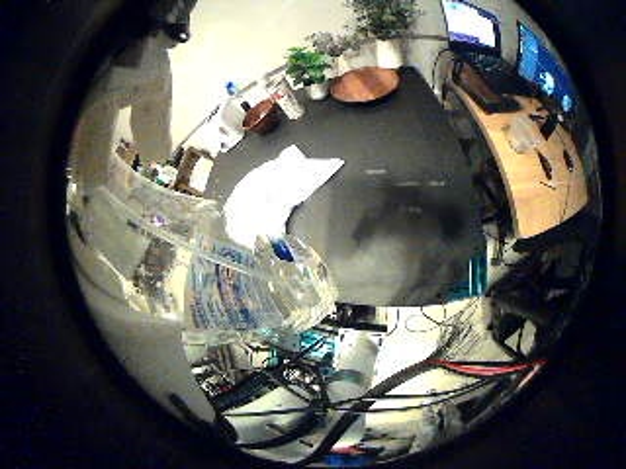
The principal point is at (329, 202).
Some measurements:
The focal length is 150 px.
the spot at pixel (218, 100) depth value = 70 cm
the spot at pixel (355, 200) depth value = 36 cm
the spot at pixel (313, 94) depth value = 52 cm
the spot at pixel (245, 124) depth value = 57 cm
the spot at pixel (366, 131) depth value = 42 cm
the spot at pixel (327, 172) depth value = 40 cm
